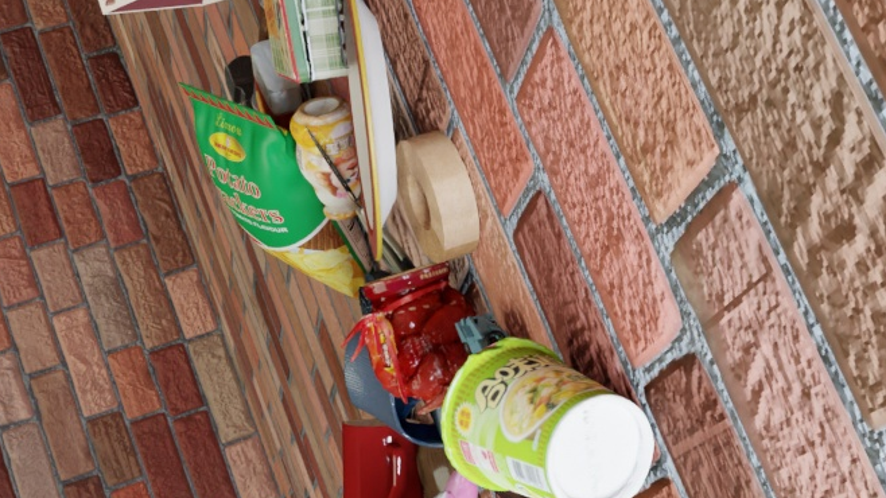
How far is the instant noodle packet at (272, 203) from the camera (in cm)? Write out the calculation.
Opposite edges: (182, 85), (356, 295)
Physical span across the view ≈ 27.5 cm
Apparent span = sqrt((356 - 182)^2 + (295 - 85)^2) = 273 px
Focal length ≈ 1240 px
Depth = focal length * physical span / apparent span = 1240 * 27.5 / 273 = 124.9 cm
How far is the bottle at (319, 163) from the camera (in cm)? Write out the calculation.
Opposite edges: (316, 97), (335, 220)
Physical span across the view ≈ 11.2 cm
Apparent span = sqrt((335 - 316)^2 + (220 - 97)^2) = 124 px
Depth = focal length * physical span / apparent span = 1240 * 11.2 / 124 = 112.0 cm
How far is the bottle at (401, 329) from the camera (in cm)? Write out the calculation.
Opposite edges: (423, 267), (423, 414)
Physical span across the view ≈ 11.3 cm
Apparent span = 414 - 267 = 147 px
Depth = focal length * physical span / apparent span = 1240 * 11.3 / 147 = 95.3 cm
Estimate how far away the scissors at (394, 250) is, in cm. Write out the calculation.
Opposite edges: (311, 135), (412, 268)
Physical span across the view ≈ 14.5 cm
Apparent span = sqrt((412 - 311)^2 + (268 - 135)^2) = 167 px
Depth = focal length * physical span / apparent span = 1240 * 14.5 / 167 = 107.7 cm
